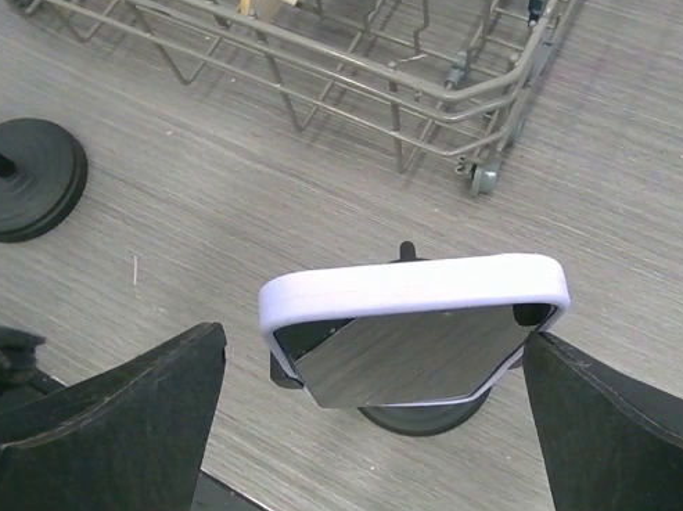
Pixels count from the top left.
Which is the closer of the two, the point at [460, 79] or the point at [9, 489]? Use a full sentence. Between the point at [9, 489] and the point at [460, 79], the nearer to the camera turns out to be the point at [9, 489].
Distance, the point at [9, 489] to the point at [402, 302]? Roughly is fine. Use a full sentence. Going straight from the point at [9, 489] to the point at [402, 302] covers 3 inches.
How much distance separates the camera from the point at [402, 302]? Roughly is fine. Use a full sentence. The camera sees the point at [402, 302] at a depth of 5 inches.
